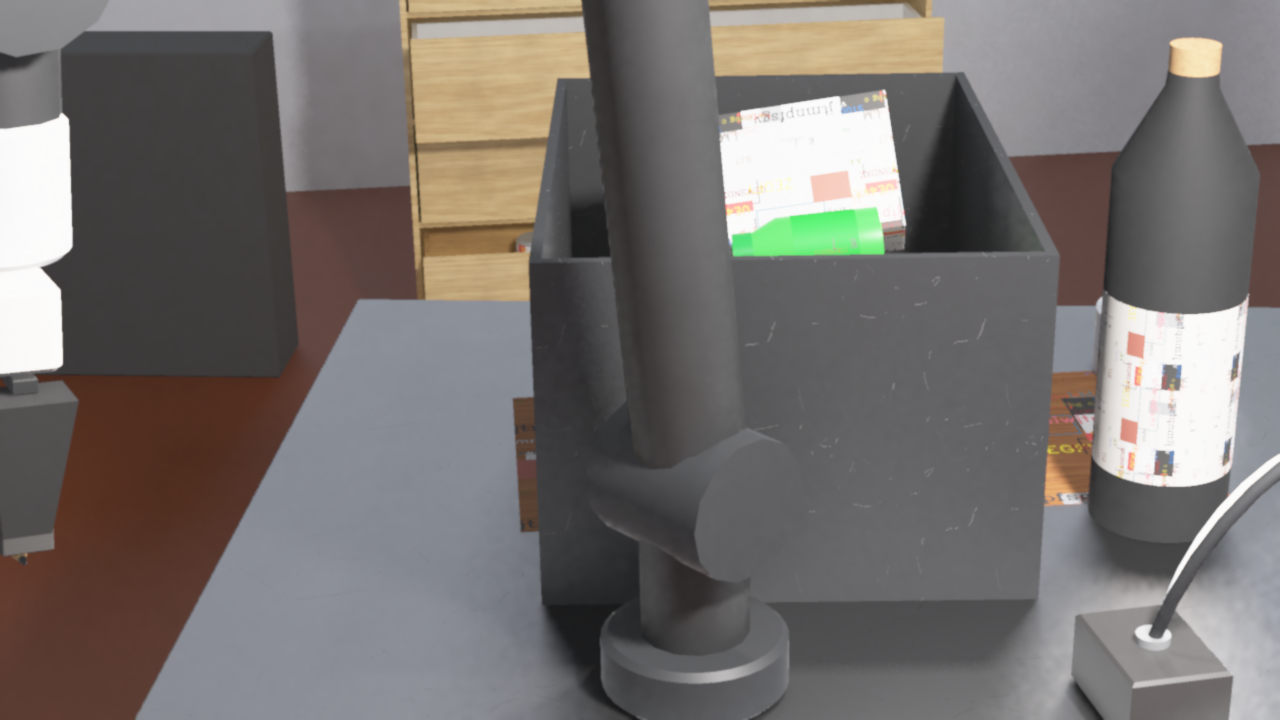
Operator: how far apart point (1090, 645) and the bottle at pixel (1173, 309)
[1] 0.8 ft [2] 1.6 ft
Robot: 1
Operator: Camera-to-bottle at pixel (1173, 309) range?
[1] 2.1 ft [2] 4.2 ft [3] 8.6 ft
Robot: 2
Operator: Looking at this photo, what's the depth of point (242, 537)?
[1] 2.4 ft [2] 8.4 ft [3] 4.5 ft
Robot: 3
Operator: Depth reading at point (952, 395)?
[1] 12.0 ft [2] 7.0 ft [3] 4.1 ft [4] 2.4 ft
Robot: 3
